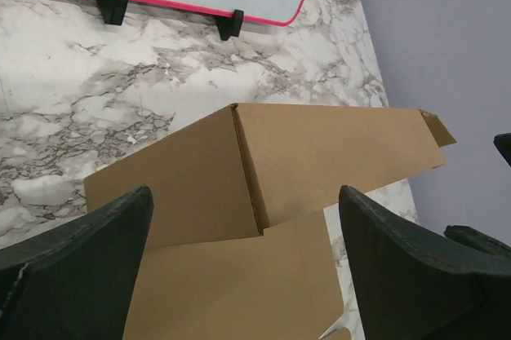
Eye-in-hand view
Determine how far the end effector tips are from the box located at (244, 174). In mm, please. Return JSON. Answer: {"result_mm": 14}
